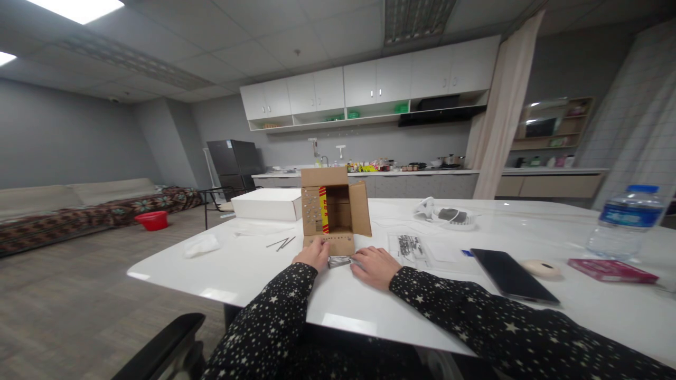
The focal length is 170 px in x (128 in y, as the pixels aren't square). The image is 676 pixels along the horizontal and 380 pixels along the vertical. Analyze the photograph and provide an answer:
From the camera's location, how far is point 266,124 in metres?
2.684

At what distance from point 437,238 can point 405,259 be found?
184mm

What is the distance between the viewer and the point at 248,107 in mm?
2588

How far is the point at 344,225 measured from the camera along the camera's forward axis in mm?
672

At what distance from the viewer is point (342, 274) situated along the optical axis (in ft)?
1.257

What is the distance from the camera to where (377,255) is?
383 millimetres

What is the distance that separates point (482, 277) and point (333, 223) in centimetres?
45.2

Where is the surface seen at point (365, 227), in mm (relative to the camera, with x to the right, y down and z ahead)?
(75, 125, 444)

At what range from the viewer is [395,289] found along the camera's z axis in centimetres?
31.1

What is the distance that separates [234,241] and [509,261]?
2.594ft

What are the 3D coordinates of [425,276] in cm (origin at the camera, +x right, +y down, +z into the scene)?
(16.7, 21.3, 31.6)

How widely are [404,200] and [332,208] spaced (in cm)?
46.5

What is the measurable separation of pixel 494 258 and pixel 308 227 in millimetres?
500

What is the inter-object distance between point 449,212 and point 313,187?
51.1 cm

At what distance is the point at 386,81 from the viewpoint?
6.465ft

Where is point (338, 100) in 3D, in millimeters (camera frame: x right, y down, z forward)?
(18, -1635, 2208)

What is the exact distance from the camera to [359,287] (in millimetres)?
340

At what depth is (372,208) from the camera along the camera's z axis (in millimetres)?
816
